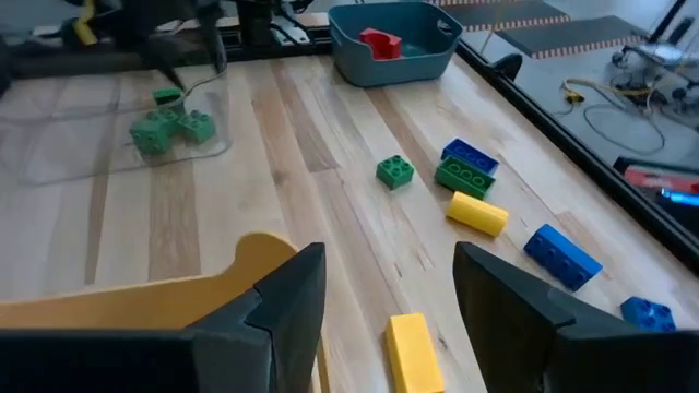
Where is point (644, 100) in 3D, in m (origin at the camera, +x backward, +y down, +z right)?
(-2.536, -0.711, 2.110)

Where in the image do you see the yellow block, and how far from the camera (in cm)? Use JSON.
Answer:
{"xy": [410, 349], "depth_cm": 27.0}

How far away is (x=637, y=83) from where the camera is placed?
2664 millimetres

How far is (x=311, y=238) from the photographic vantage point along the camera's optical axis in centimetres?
36.8

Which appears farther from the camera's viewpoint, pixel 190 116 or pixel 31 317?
pixel 190 116

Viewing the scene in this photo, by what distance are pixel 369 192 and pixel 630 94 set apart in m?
3.032

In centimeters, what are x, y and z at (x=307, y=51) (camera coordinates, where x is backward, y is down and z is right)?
(-63.0, -26.3, -8.3)

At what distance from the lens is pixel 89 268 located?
325 millimetres

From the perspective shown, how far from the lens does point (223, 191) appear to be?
401 mm

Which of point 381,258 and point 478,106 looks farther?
point 478,106

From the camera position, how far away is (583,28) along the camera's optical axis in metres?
3.345

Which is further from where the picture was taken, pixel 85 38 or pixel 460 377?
pixel 85 38

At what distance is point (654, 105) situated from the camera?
2.513m

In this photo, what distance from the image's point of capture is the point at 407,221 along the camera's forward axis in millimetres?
395

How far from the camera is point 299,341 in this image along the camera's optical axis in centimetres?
7.6

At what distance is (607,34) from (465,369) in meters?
4.164

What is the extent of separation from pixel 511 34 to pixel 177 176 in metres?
3.464

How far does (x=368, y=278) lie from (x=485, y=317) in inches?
10.44
